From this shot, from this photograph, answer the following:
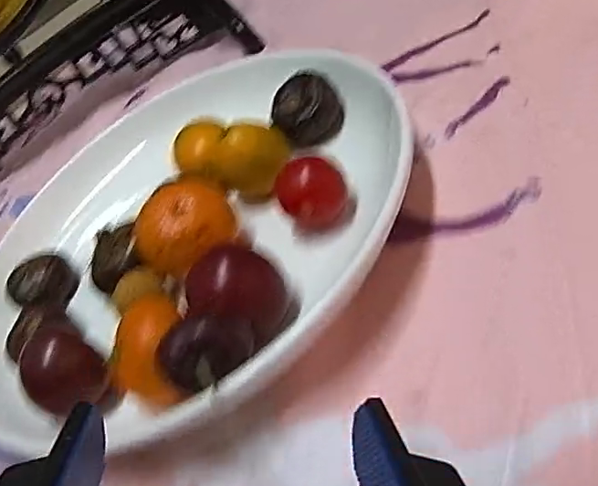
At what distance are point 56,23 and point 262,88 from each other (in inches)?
43.43

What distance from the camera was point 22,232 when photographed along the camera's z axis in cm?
32.7

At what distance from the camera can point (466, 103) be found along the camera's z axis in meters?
0.261

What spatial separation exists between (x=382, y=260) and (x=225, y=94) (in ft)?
0.570

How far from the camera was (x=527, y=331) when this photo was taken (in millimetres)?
169

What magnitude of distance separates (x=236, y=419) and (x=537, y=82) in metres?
0.205

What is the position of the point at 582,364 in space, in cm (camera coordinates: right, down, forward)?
(8.6, 3.5, 15.2)

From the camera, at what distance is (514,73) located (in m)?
0.260

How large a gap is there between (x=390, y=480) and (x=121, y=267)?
0.189 m

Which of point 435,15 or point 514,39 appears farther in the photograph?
point 435,15

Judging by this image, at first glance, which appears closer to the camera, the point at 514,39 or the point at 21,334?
the point at 21,334

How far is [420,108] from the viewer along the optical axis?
0.276 m

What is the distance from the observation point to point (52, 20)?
46.39 inches

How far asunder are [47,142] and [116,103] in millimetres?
91

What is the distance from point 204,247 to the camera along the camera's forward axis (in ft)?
0.755

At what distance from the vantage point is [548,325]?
0.166 meters

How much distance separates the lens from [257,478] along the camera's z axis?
17.8cm

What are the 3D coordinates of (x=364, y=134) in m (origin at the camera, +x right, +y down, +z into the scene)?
(0.031, -0.051, 0.261)

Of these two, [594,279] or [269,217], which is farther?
[269,217]

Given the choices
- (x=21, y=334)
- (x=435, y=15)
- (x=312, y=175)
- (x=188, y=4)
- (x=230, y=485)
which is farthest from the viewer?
(x=188, y=4)

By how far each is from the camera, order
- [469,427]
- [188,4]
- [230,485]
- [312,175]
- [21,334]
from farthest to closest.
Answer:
[188,4] → [21,334] → [312,175] → [230,485] → [469,427]

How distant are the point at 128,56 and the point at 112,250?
30.4 centimetres

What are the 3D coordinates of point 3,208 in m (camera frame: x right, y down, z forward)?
(-0.265, -0.034, 0.458)
